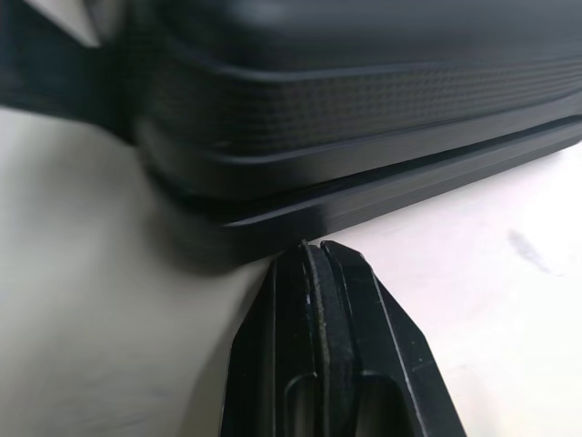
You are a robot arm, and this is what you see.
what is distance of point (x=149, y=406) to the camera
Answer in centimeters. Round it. ~7 centimeters
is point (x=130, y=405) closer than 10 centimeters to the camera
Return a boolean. True
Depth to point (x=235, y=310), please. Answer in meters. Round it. ~0.08 meters
